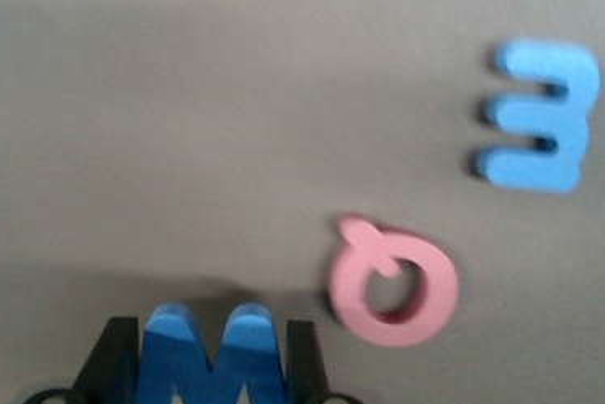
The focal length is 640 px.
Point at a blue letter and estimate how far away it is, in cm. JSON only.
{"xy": [551, 118], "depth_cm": 15.8}
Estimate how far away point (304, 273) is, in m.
0.174
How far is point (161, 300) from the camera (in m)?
0.176
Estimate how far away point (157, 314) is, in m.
0.149
